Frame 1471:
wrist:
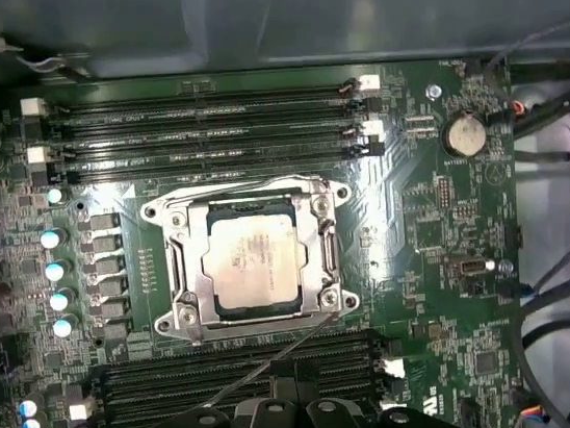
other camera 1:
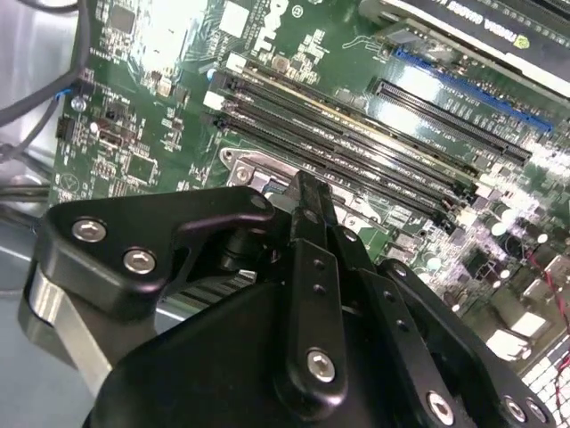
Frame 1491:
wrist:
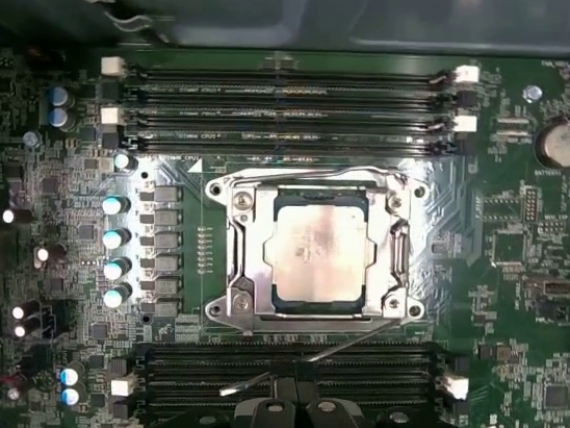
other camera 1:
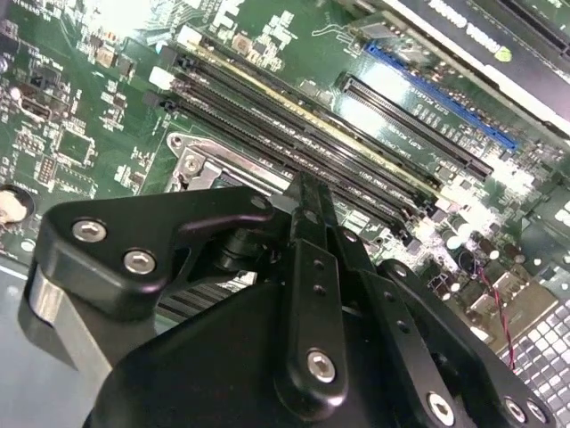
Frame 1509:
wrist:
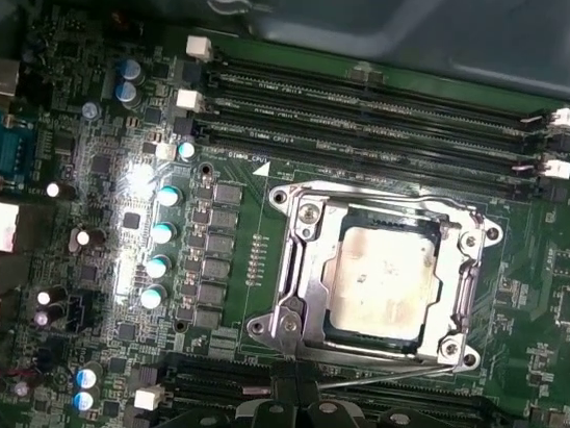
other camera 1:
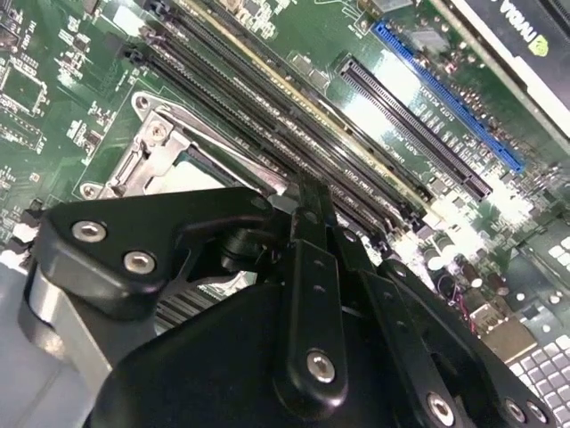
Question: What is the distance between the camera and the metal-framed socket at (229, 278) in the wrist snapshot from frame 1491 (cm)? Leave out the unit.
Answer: 18.7

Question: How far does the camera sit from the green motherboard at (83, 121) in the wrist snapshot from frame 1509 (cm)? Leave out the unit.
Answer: 16.7

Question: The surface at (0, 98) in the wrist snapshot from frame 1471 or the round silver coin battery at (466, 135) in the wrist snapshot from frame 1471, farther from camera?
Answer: round silver coin battery at (466, 135) in the wrist snapshot from frame 1471

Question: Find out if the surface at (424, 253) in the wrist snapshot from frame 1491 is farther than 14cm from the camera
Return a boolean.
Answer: True

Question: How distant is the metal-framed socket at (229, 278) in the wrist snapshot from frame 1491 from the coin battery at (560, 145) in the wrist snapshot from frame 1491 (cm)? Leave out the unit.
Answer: 16.5

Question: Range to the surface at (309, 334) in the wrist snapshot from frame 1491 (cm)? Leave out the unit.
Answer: 19.5

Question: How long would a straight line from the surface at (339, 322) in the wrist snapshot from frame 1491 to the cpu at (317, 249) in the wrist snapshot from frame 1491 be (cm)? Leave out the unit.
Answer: 3.8

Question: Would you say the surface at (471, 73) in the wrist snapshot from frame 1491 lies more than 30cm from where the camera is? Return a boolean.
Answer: False

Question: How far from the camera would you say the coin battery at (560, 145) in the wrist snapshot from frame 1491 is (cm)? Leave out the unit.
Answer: 19.4

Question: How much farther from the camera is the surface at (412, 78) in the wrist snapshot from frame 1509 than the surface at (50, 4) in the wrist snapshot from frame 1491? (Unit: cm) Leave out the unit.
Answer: 3.4

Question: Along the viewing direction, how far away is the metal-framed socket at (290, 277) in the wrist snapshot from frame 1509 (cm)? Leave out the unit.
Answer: 17.2

